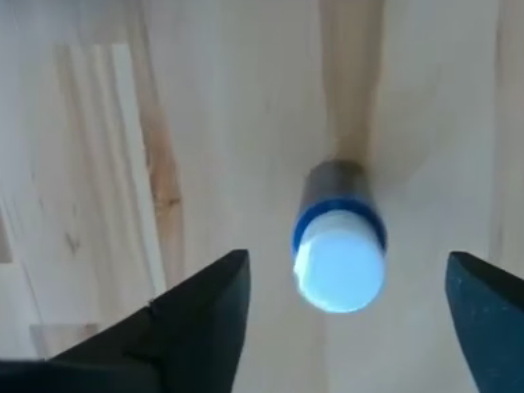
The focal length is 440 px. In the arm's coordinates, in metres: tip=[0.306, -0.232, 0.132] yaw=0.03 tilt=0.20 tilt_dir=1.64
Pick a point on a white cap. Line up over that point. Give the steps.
White cap: pixel (340, 260)
Going straight down, the gripper lands at: (342, 254)
Offset right in the picture ~ -0.001 m
Offset up in the picture ~ -0.001 m
Picture right, in the arm's axes = (cos(yaw), sin(yaw)) = (cos(0.03), sin(0.03)) = (1.000, 0.030)
Picture up, in the arm's axes = (-sin(yaw), cos(yaw)) = (-0.030, 1.000)
Move = offset right * picture right + offset up * picture up = -0.001 * (1.000, 0.030) + (-0.001) * (-0.030, 1.000) = (-0.001, -0.001) m
New position = tip + move = (0.306, -0.232) + (-0.001, -0.001) = (0.305, -0.233) m
Length of the move = sqrt((-0.001)**2 + (-0.001)**2) = 0.001 m
Lined up to begin with (within 0.02 m)? 0.001 < 0.02, so yes
